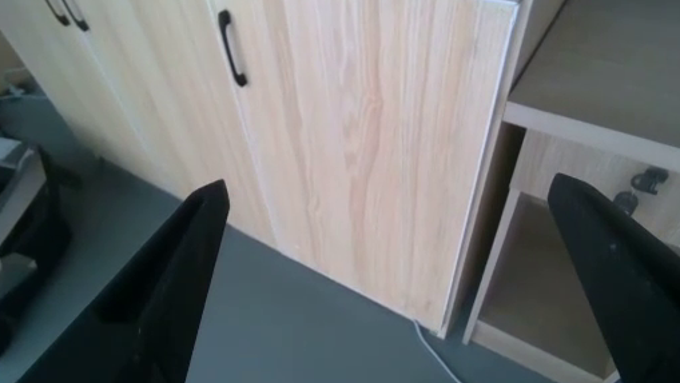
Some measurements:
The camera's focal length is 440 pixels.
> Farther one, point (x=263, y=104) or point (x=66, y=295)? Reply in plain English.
Point (x=66, y=295) is more distant.
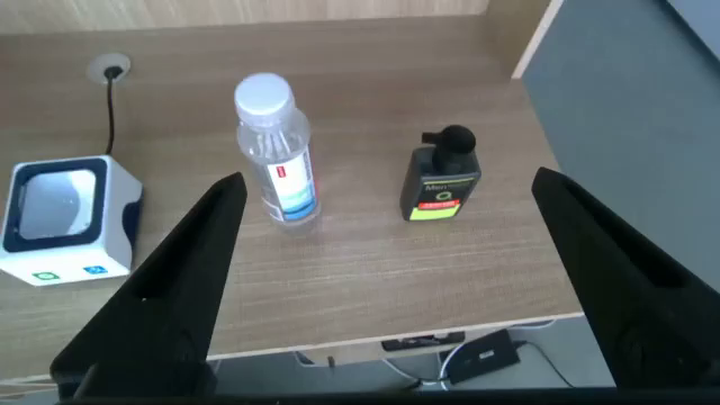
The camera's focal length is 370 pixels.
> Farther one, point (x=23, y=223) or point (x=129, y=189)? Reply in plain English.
Point (x=129, y=189) is more distant.
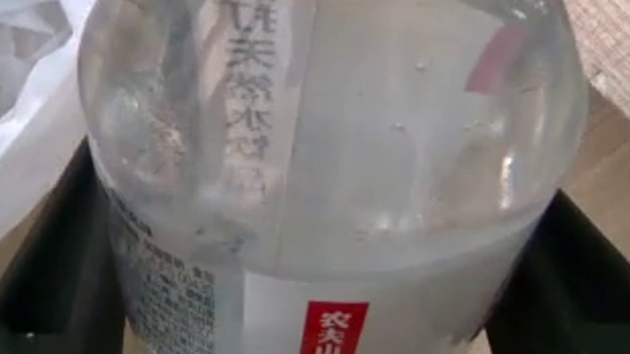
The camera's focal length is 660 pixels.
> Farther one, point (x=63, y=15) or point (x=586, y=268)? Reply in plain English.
Point (x=63, y=15) is more distant.
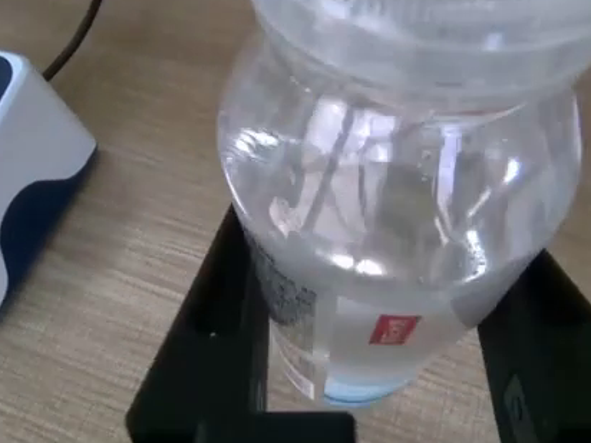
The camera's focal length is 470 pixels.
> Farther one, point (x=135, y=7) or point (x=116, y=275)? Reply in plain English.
Point (x=135, y=7) is more distant.
